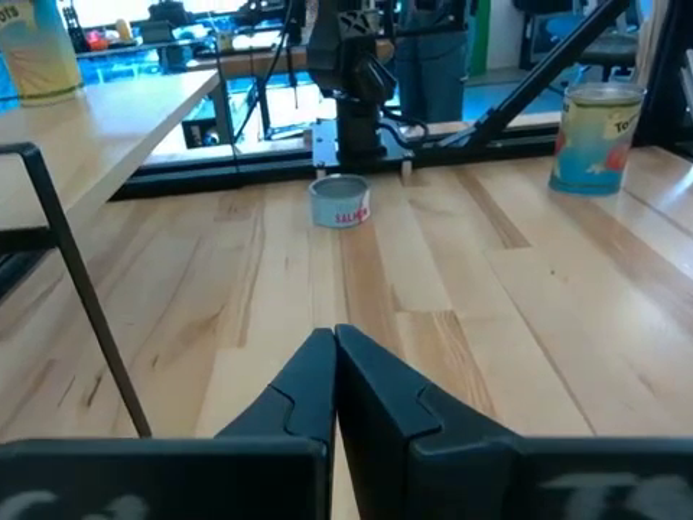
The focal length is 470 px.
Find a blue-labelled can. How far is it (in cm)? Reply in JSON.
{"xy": [602, 107], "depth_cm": 43.2}
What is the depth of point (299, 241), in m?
0.462
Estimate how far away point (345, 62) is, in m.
0.524
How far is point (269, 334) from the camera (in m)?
0.346
